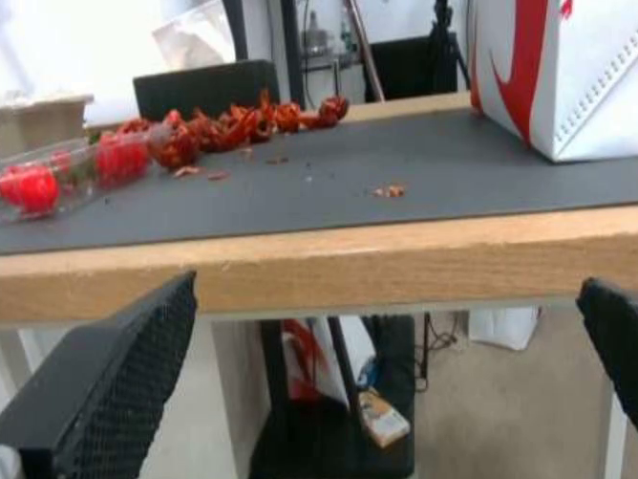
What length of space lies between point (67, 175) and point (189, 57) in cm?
51.0

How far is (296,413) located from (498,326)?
30.00 inches

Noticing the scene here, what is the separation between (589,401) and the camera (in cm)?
132.3

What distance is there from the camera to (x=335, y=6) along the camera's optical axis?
2829 millimetres

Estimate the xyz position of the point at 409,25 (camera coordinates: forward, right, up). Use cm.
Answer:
(277.7, 54.0, 95.1)

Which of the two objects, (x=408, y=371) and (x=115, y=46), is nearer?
(x=115, y=46)

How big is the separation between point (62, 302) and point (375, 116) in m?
0.47

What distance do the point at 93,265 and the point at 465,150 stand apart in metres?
0.27

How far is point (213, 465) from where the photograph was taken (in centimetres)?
116.1

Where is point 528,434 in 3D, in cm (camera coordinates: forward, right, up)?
(125.6, 59.1, -41.2)

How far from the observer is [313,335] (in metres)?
1.31

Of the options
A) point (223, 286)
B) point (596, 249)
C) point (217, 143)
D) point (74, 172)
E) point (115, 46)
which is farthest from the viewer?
point (115, 46)

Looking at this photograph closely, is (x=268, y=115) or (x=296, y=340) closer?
(x=268, y=115)

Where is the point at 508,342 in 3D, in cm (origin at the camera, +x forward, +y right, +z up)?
(159.9, 67.3, -27.5)

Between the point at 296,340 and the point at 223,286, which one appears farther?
the point at 296,340

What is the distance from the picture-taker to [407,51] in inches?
108.38

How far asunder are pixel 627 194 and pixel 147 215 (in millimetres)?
297

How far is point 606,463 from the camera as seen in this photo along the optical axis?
837mm

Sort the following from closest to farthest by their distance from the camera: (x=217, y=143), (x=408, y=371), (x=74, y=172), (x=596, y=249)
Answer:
(x=596, y=249) < (x=74, y=172) < (x=217, y=143) < (x=408, y=371)

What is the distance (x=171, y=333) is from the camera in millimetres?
112

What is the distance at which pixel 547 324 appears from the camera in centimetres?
168.9

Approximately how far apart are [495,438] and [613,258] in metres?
1.21

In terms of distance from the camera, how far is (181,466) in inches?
46.53
